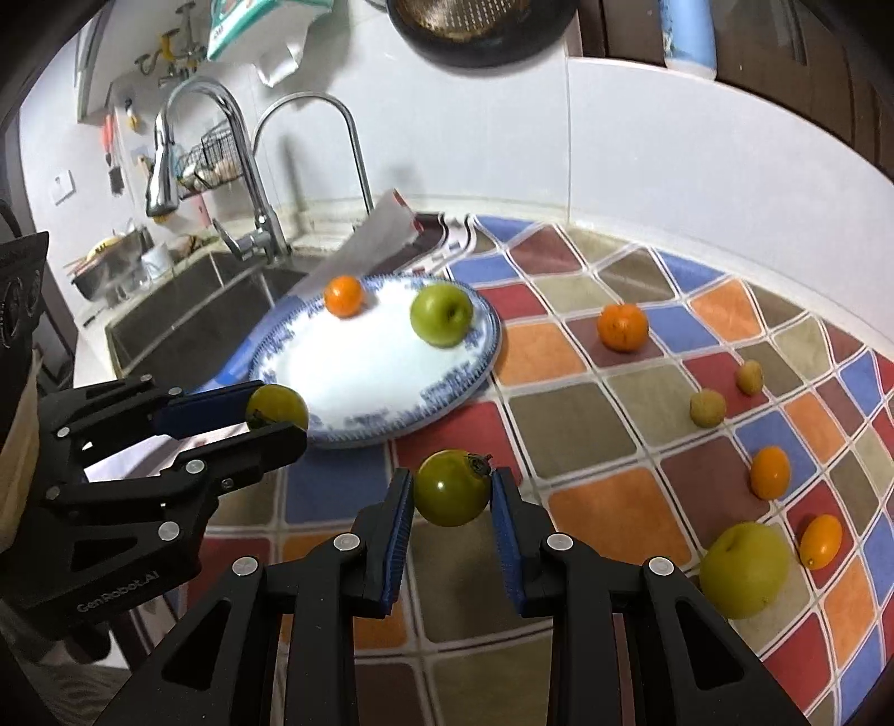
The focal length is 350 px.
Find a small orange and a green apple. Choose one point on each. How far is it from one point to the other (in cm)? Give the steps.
Small orange: at (622, 326), depth ≈ 23.6 cm
Green apple: at (442, 311), depth ≈ 25.0 cm
Gap across the image ≈ 13.6 cm
Depth gap = 25.0 - 23.6 = 1.4 cm
Distance = √(gap across the image² + depth gap²) = √(13.6² + 1.4²) = 13.7 cm
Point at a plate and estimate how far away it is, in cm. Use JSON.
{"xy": [370, 381], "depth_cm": 25.5}
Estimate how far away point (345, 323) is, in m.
0.32
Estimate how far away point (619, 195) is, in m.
0.30
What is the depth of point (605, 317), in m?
0.25
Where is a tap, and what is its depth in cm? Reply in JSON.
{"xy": [271, 233], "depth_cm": 51.4}
